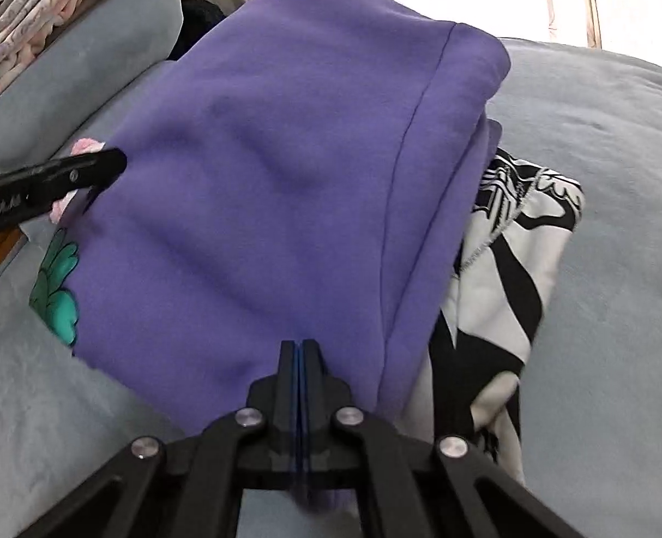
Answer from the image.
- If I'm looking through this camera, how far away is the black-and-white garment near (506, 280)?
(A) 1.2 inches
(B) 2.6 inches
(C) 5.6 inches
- C
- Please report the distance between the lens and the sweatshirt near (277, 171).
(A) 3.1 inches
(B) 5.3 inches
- B
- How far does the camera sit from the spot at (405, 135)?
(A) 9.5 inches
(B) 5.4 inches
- B
